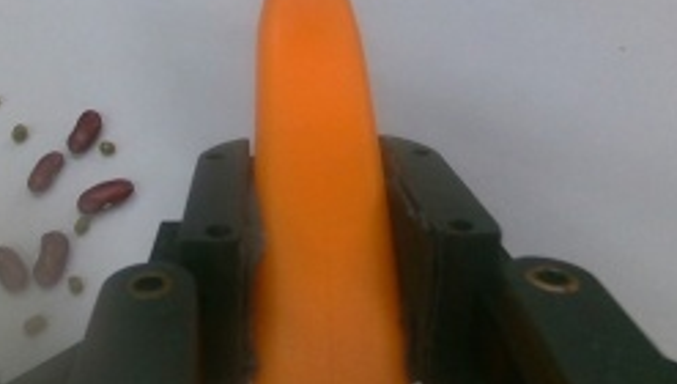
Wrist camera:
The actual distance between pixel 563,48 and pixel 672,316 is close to 4 in.
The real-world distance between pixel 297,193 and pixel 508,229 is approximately 4 in.
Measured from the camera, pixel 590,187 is 7 in away.
